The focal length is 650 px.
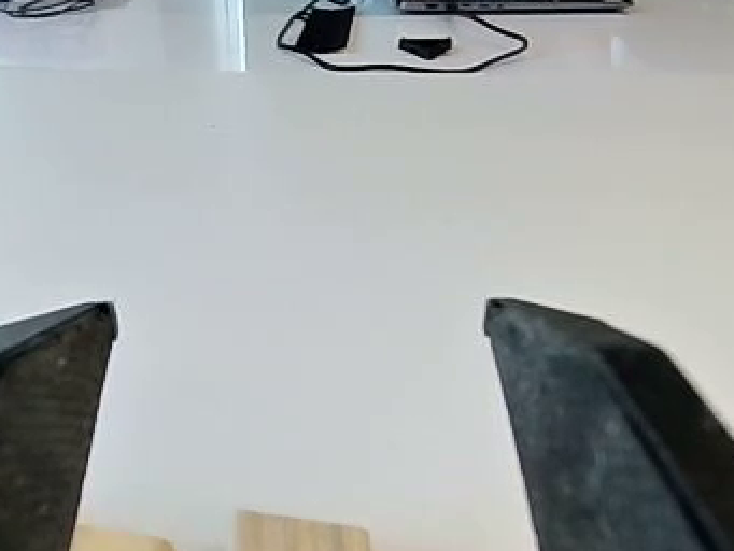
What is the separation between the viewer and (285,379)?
20.9 centimetres

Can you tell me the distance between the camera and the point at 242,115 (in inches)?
15.27

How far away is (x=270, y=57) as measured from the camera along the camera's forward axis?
0.48 m

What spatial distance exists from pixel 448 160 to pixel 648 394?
0.28 meters

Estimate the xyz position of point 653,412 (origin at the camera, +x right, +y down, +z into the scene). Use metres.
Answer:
(0.027, 0.013, 0.064)

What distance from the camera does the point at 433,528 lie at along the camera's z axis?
16.0 centimetres

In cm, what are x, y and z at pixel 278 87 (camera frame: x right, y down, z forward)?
(-5.8, -12.3, 42.6)

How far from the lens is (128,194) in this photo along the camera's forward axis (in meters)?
0.31

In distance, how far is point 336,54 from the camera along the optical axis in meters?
0.48

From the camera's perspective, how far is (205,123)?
37.7 cm

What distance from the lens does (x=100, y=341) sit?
0.10 meters

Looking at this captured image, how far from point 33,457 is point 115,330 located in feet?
0.10

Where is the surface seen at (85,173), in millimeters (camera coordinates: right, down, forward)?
(-146, -53, 330)

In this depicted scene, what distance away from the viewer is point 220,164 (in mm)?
334
